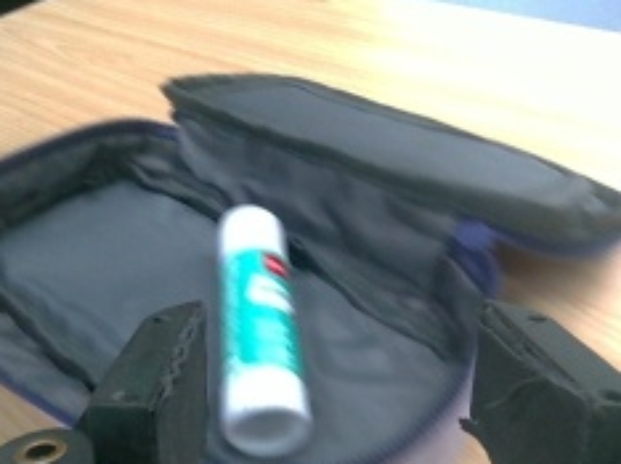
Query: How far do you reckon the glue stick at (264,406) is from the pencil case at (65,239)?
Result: The distance is about 14.4 centimeters.
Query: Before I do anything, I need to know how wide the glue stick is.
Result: I'd put it at 2.3 centimeters.
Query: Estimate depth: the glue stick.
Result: Maybe 16.4 centimeters.
